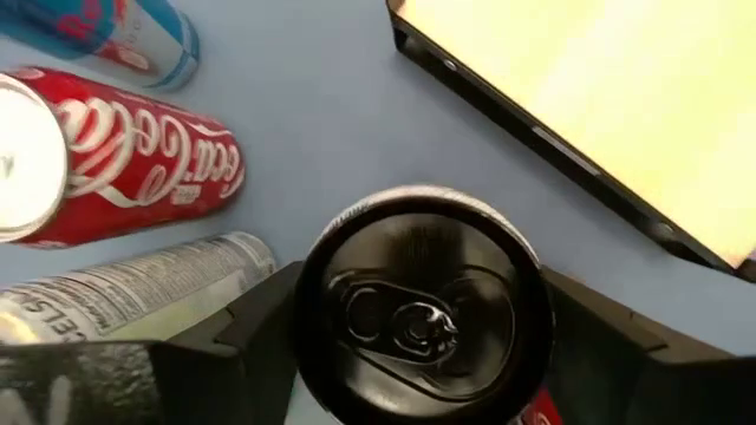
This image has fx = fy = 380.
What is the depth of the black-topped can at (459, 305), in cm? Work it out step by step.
Actual span ≈ 5.3 cm
Endpoints: (297, 305), (549, 305)
Apparent span = 549 − 297 = 252 px
Distance from the camera = focal length × actual span / apparent span = 380 × 5.3 / 252 = 8.0 cm
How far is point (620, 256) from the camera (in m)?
0.217
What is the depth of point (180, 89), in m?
0.243
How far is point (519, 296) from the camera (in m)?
0.078
